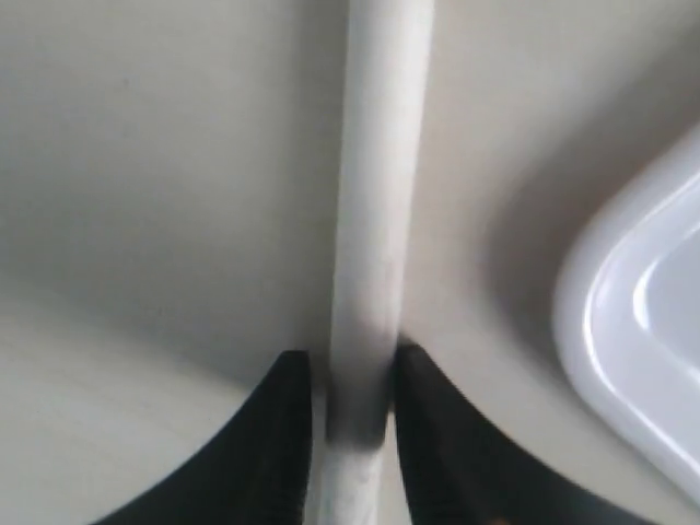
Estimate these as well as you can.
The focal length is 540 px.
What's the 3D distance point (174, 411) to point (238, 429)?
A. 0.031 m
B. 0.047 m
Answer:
B. 0.047 m
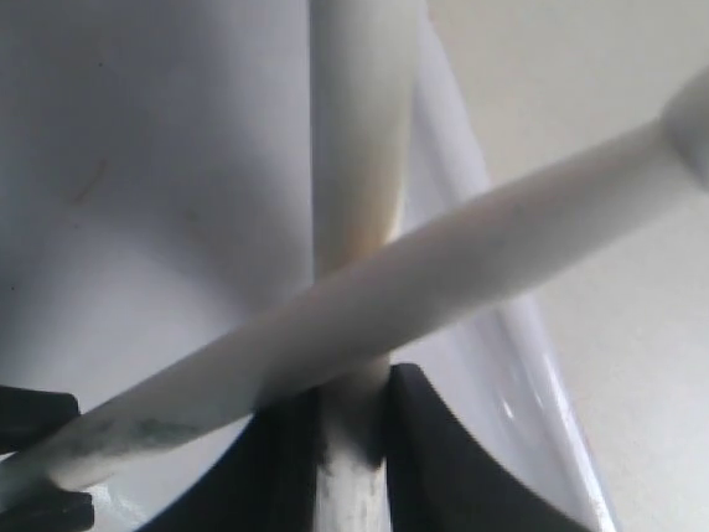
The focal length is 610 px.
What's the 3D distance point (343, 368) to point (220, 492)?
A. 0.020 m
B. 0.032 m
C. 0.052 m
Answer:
B. 0.032 m
